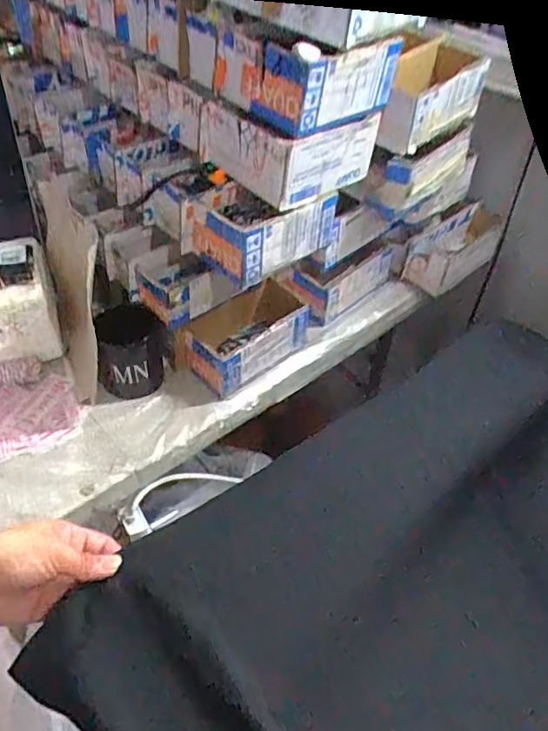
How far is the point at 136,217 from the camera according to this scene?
2.446ft

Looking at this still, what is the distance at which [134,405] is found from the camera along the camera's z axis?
78.0 cm

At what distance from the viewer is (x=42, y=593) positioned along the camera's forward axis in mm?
475

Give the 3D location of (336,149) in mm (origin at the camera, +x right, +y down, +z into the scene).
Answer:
(71, -246, 664)

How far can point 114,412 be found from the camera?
0.771 meters

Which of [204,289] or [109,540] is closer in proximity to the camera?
[109,540]

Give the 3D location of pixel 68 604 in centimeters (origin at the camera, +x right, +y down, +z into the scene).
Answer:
(-17.0, 19.7, 48.2)

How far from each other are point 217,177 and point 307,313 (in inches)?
8.60

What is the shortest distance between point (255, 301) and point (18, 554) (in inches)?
19.13

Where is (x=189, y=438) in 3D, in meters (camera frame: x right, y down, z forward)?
(-0.110, 0.094, 0.754)

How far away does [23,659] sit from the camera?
46.4cm

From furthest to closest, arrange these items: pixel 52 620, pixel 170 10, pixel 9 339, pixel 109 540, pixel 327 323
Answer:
pixel 327 323 > pixel 9 339 > pixel 170 10 > pixel 109 540 > pixel 52 620

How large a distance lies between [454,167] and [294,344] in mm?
331

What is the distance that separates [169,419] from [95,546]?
0.272 metres

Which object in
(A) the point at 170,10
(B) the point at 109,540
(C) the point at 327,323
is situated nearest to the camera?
(B) the point at 109,540

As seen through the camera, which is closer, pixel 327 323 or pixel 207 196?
pixel 207 196

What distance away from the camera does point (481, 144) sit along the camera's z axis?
0.929m

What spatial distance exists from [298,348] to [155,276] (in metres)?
0.230

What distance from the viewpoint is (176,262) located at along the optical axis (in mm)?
765

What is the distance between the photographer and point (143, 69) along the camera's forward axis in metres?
0.684

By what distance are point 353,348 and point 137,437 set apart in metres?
0.355

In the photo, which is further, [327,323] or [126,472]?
[327,323]

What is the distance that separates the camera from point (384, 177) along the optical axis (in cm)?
76.3
